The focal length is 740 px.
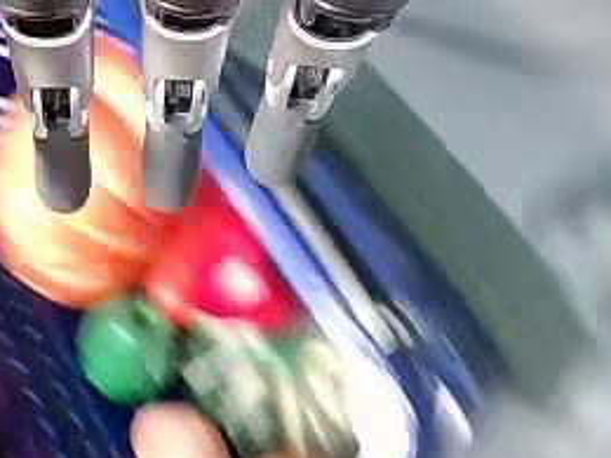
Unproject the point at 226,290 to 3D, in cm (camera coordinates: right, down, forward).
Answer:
(-5.4, 4.2, 53.5)

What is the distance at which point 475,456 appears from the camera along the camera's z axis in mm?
692

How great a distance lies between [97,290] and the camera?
21.97 inches

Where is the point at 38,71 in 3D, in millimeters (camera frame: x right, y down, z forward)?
(-51, -31, 144)

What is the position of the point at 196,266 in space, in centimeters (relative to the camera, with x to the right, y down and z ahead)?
(-7.6, 2.5, 54.1)

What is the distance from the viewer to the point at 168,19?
14.2 centimetres

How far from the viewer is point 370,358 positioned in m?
0.330

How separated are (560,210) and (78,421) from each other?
1.358 feet

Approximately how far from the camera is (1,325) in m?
0.580

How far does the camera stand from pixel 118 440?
559mm

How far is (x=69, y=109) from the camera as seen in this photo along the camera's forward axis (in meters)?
0.156

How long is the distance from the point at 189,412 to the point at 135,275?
11.3 centimetres

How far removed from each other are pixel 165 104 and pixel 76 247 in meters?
0.398

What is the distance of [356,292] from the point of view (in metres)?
0.333

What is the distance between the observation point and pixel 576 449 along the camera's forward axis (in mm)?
658

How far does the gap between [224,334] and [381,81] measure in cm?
29.4
